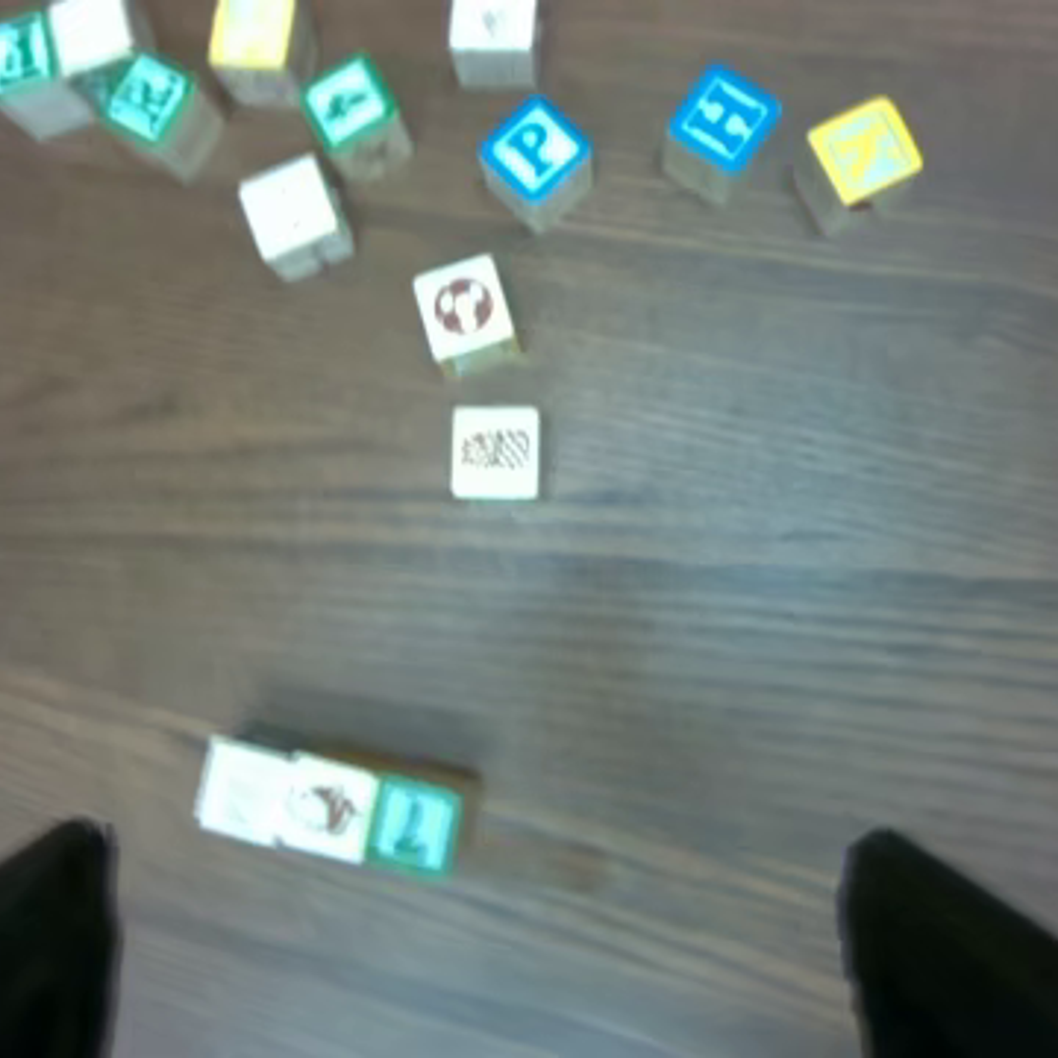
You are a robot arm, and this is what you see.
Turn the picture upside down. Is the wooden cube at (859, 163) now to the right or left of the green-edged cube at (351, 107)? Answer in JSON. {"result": "left"}
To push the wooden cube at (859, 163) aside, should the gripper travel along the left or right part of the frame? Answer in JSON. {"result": "right"}
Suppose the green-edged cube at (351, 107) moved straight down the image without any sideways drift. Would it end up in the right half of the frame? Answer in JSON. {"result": "no"}
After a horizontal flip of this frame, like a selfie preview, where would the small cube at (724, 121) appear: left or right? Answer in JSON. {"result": "left"}
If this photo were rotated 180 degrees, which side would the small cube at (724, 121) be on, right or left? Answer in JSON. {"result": "left"}
